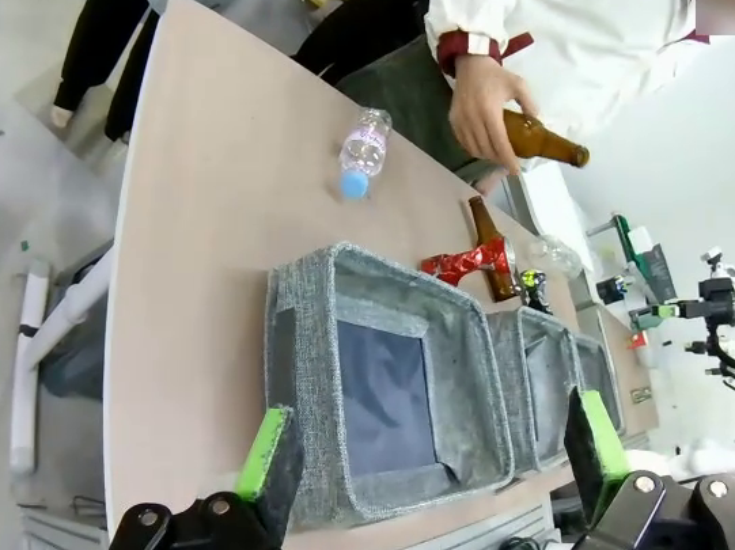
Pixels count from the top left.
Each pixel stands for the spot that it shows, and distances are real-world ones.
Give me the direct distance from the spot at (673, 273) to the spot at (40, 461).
They're about 399.5 cm apart.
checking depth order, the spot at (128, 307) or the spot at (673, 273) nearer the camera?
It looks like the spot at (128, 307) is nearer.
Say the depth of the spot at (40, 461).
That's 87.3 cm.
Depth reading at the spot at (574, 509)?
Looks like 186.5 cm.
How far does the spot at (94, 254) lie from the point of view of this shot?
Estimated at 113.2 cm.
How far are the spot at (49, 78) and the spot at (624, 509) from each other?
Just about 164.1 cm.
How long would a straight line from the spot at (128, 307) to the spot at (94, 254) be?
Close to 96.0 cm.
